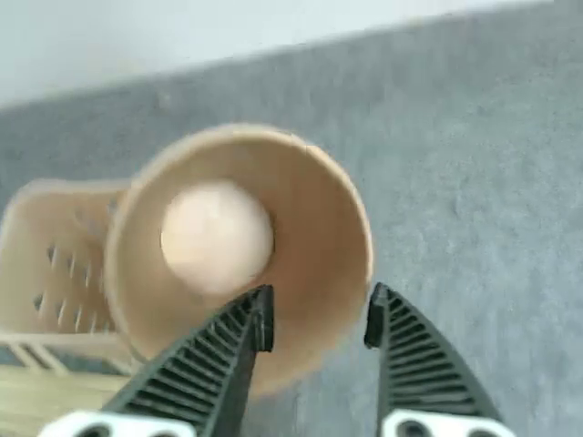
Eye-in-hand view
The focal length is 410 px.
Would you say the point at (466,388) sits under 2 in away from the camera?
no
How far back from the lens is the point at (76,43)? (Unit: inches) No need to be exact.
16
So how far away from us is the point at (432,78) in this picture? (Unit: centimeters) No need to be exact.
42
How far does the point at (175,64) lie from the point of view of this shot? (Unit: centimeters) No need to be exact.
45
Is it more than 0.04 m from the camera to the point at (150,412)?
yes
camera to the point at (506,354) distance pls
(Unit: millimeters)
301
